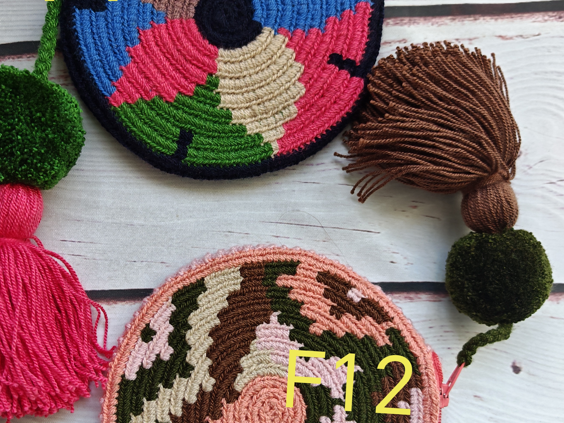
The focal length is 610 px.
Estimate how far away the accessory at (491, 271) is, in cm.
21.9
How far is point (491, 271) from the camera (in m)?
0.20
